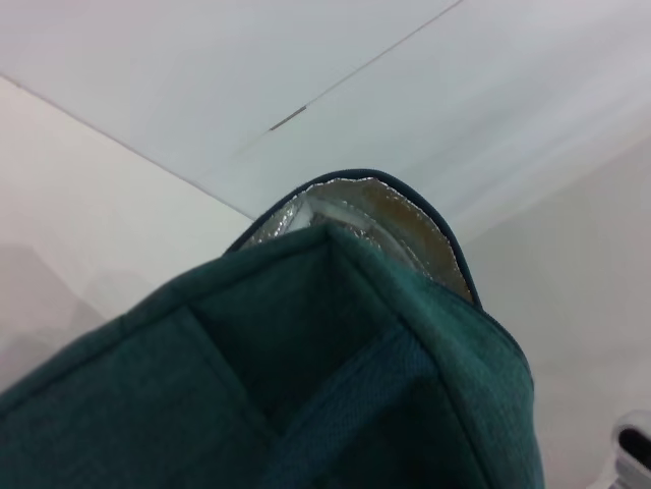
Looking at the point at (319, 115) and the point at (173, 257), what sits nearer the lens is the point at (173, 257).
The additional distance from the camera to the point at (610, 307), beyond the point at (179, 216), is 886 mm.
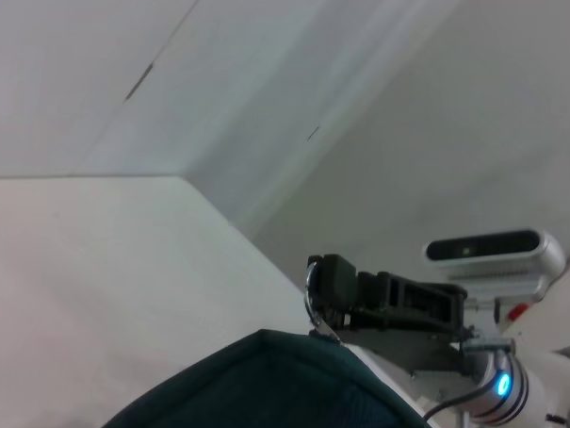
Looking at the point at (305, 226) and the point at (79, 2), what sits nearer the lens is the point at (79, 2).
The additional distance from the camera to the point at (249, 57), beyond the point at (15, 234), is 228 mm.
